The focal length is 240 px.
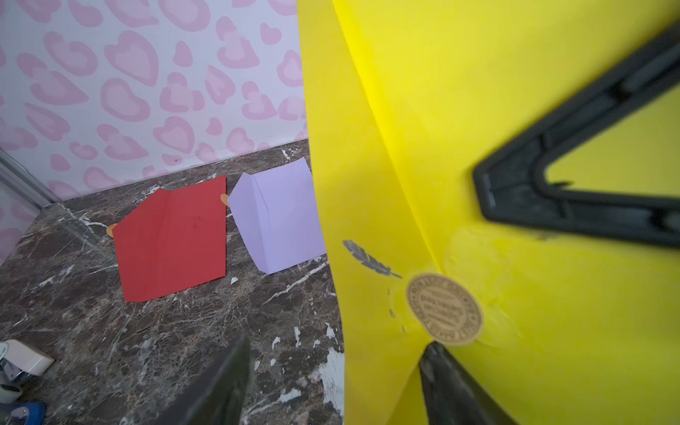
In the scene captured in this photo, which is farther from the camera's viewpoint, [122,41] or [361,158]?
[122,41]

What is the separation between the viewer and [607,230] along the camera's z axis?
0.050 meters

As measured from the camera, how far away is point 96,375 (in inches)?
10.31

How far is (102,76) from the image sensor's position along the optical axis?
0.401m

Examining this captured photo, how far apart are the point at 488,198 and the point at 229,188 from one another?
456 millimetres

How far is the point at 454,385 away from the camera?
71 mm

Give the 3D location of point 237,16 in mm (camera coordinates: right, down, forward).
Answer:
(-159, -307, 400)

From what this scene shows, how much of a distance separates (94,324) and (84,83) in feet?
1.216

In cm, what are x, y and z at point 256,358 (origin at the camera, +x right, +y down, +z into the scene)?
(-8.2, 15.0, 25.8)

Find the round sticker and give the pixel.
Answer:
(445, 309)

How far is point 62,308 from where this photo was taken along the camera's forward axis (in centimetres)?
32.0

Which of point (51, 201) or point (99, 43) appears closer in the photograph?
point (99, 43)

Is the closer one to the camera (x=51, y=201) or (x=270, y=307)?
(x=270, y=307)

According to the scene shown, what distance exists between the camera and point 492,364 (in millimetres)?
75

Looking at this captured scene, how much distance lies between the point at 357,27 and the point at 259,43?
0.441 meters

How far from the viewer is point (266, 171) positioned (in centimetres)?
47.1

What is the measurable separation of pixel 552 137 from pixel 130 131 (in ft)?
2.033

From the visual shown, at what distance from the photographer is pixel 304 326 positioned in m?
0.276
